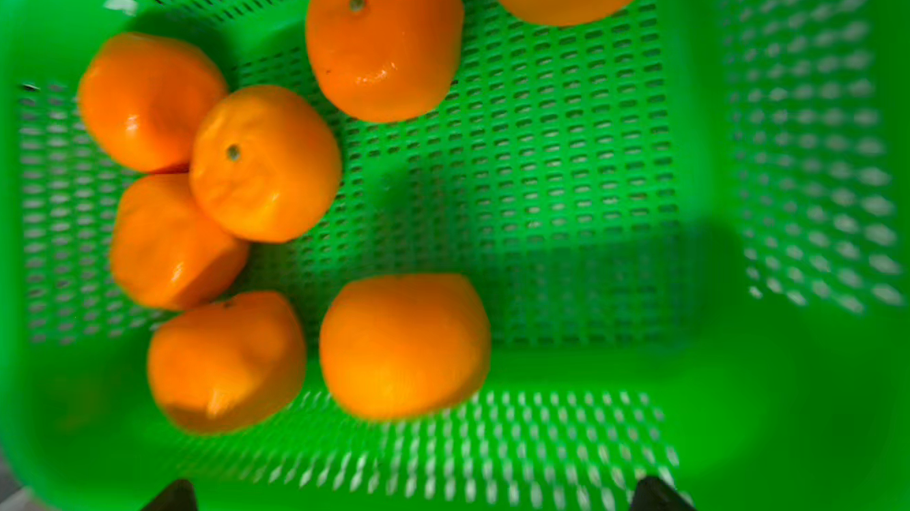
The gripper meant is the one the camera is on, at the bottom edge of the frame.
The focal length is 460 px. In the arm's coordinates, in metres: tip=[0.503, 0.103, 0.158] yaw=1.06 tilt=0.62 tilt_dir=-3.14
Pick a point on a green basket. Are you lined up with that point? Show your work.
Green basket: at (709, 183)
Where the gripper would land if lowered vertically: (509, 388)
Error right in the image ≈ 0.083 m
Error up in the image ≈ 0.083 m
Image right, in the arm's axes = (cos(yaw), sin(yaw)) = (cos(1.06), sin(1.06)) = (0.489, 0.872)
Image up, in the arm's axes = (-sin(yaw), cos(yaw)) = (-0.872, 0.489)
Move = error right × image right + error up × image up = 0.083 × (0.489, 0.872) + 0.083 × (-0.872, 0.489) = (-0.032, 0.113) m
Goal = tip + move = (0.503, 0.103) + (-0.032, 0.113) = (0.471, 0.216) m
Distance to move = √((-0.032)² + 0.113²) = 0.117 m
Lined up (within 0.02 m)? 0.117 ≥ 0.02, so no
